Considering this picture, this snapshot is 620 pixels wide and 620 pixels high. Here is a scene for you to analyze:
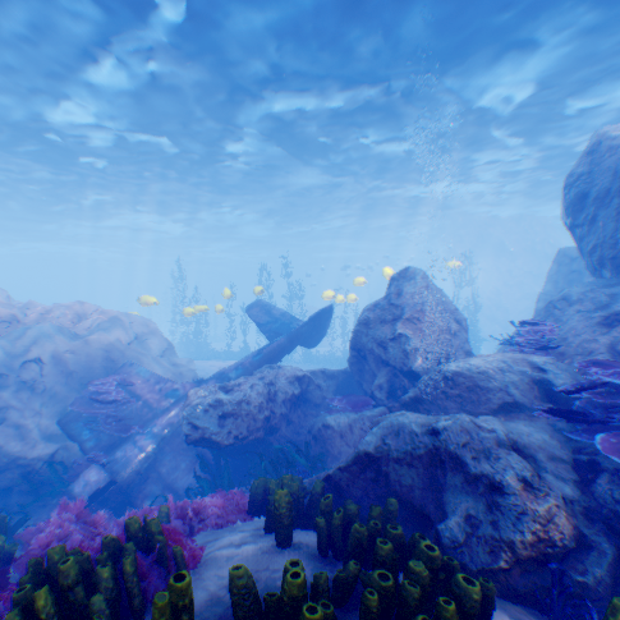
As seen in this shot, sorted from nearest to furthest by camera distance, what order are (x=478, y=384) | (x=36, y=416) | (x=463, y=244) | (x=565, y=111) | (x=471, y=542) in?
(x=471, y=542), (x=478, y=384), (x=36, y=416), (x=565, y=111), (x=463, y=244)

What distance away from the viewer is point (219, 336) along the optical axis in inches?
2013

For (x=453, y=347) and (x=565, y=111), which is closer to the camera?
(x=453, y=347)

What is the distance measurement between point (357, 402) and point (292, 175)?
20.9 meters

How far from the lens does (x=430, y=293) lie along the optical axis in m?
9.91

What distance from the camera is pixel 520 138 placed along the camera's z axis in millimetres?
22210

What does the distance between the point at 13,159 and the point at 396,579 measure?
2840 cm

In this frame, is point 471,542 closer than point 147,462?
Yes

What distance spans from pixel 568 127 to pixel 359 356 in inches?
704

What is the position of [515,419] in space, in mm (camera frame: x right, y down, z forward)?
(3102, 1691, 6408)

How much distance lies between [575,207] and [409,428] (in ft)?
28.6

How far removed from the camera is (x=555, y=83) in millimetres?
16946

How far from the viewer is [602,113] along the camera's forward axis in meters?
19.6

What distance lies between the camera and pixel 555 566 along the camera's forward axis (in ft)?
12.9

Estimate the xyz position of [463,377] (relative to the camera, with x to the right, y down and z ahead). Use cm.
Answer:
(262, 119, 724)

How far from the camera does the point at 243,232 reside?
46.5 m

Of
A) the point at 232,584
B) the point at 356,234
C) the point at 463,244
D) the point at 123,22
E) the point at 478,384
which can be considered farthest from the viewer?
the point at 356,234

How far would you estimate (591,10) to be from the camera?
1295 centimetres

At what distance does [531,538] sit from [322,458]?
16.8 ft

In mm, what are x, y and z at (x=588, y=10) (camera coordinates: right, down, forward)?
(7980, -8607, 12949)

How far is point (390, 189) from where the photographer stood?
30.9 meters

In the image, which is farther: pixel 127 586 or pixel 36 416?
pixel 36 416

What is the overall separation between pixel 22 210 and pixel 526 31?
3790 centimetres
